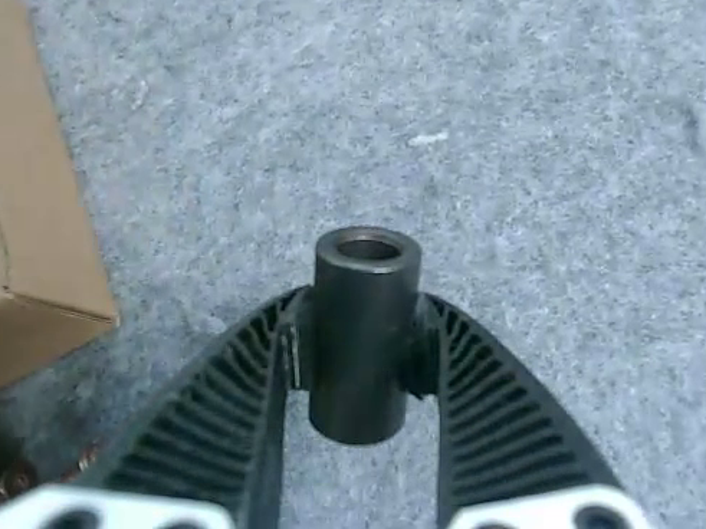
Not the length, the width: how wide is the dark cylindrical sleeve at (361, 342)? 0.7 in
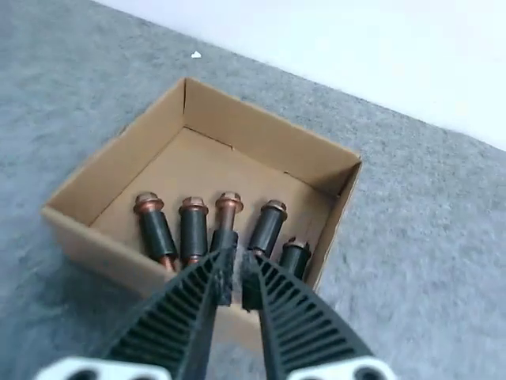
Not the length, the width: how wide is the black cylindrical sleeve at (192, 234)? 0.7 in
